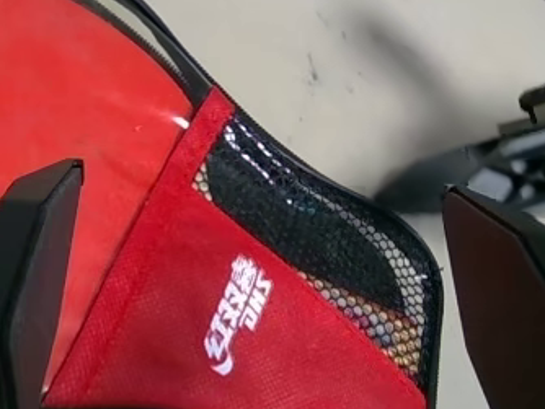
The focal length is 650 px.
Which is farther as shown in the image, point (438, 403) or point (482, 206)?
point (438, 403)

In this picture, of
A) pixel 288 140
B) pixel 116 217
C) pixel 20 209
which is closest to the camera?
pixel 20 209

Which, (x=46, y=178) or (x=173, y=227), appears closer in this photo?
(x=46, y=178)

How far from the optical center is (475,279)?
11.8cm

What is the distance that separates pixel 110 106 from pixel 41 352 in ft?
0.466

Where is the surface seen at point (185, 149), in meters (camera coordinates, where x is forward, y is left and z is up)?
(0.237, 0.033, 0.021)

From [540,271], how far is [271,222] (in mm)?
153

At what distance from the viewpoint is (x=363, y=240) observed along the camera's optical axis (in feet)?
0.888

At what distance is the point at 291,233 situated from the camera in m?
0.250

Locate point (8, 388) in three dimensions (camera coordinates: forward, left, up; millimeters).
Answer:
(81, 34, -24)

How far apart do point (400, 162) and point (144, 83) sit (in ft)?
0.499

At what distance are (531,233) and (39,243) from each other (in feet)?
0.250

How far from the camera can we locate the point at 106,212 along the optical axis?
0.208m

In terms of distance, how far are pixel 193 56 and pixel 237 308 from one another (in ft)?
0.404

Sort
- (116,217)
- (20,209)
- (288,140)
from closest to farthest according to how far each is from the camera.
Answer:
1. (20,209)
2. (116,217)
3. (288,140)

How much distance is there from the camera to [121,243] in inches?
8.14

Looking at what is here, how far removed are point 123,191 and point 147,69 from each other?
0.054 meters

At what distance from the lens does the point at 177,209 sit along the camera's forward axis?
0.735ft

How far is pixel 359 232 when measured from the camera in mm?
272

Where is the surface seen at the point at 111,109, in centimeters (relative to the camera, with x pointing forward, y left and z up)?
(22.5, 5.7, 3.4)

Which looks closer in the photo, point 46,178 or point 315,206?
point 46,178

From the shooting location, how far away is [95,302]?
0.634ft

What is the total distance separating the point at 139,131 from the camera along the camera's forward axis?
22.8 centimetres
